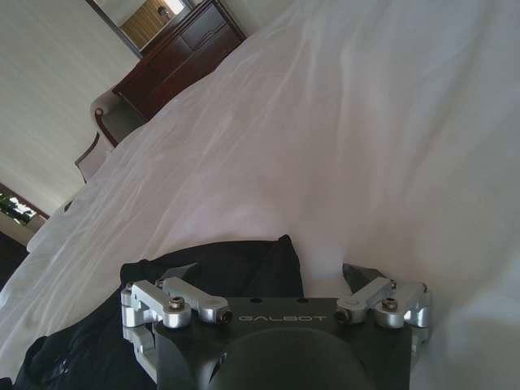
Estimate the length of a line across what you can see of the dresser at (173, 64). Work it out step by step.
True span ≈ 113.8 cm
Opposite edges: (128, 104), (230, 16)
Span in the image = √((230 - 128)² + (104 - 16)²) = 135 px
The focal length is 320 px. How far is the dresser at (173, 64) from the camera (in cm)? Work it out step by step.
Depth = focal length · true span / span in the image = 320 · 113.8 / 135 = 269.7 cm
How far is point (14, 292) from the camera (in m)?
0.649
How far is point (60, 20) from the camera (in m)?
2.820
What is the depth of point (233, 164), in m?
0.364
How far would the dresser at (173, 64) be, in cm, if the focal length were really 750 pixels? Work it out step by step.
Depth = focal length · true span / span in the image = 750 · 113.8 / 135 = 632.2 cm
